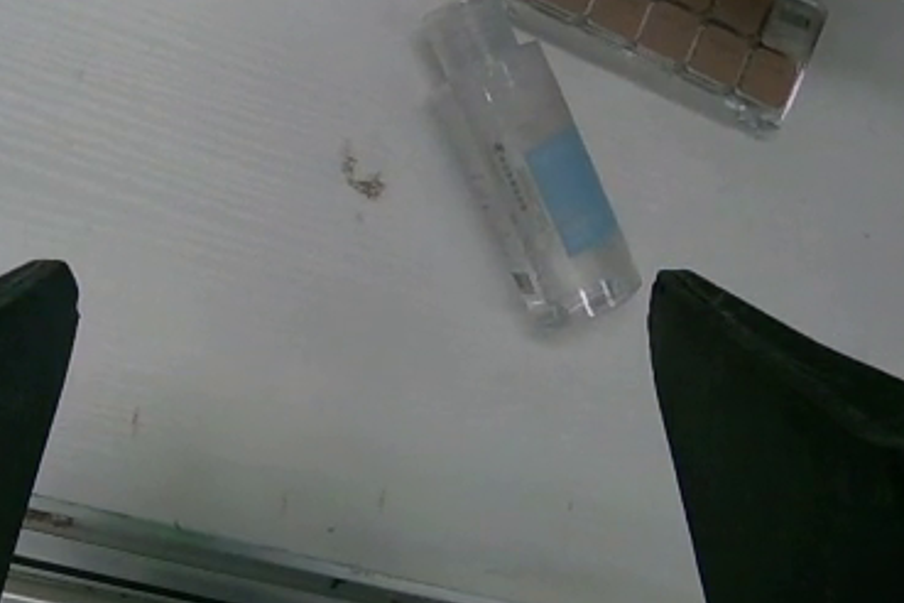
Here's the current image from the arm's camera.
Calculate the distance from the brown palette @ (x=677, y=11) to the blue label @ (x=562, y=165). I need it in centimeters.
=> around 8 cm
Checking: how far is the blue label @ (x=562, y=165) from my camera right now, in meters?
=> around 0.31 m
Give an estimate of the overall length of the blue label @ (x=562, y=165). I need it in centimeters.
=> around 4 cm
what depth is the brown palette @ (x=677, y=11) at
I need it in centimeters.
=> around 34 cm
